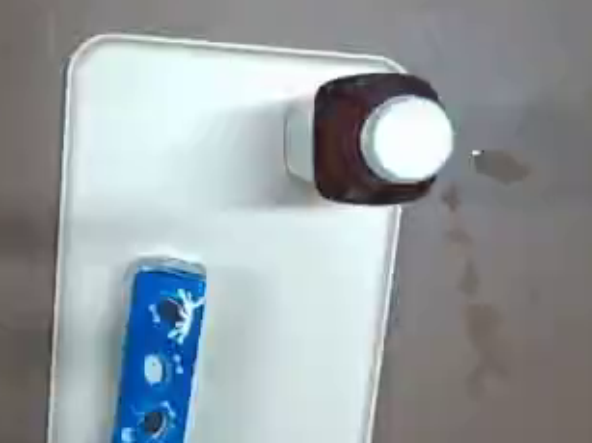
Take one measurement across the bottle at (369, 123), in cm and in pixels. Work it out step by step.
Actual size ≈ 6.5 cm
Edges: (369, 74), (369, 203)
Size in pixels = 203 - 74 = 129 px
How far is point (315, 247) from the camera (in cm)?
59.2
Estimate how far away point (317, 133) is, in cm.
40.3
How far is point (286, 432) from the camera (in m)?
0.620
